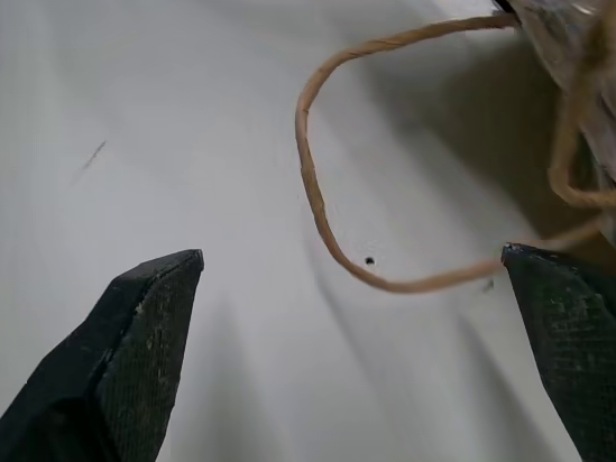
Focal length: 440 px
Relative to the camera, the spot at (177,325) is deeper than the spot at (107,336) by 22 millimeters.
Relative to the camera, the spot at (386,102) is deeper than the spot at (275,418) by 74 millimeters.
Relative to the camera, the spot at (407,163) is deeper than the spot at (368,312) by 39 millimeters.
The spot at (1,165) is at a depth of 164 millimeters.
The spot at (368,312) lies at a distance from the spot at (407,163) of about 71 millimeters.
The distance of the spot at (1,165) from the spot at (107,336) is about 136 millimeters.
